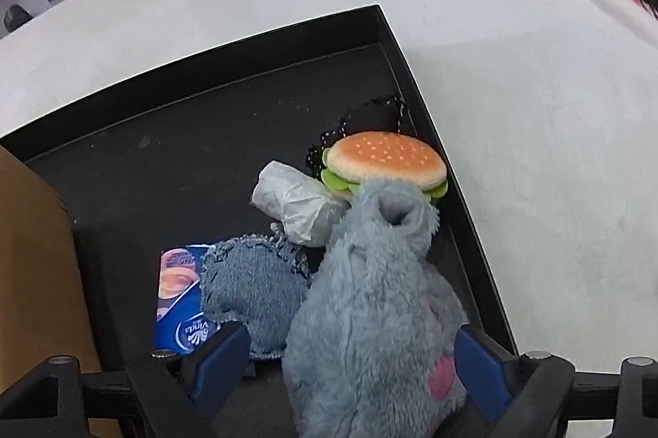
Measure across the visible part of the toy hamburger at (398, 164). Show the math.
True span ≈ 4.9 cm
Endpoints: (323, 160), (445, 167)
Span in the image = √((445 - 323)² + (167 - 160)²) = 122 px
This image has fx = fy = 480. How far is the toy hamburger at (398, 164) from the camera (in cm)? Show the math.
Depth = focal length · true span / span in the image = 480 · 4.9 / 122 = 19.3 cm
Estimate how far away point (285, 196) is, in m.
0.193
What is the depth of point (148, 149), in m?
0.267
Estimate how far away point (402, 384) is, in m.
0.124
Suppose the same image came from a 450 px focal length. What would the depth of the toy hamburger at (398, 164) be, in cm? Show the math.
Depth = focal length · true span / span in the image = 450 · 4.9 / 122 = 18.1 cm
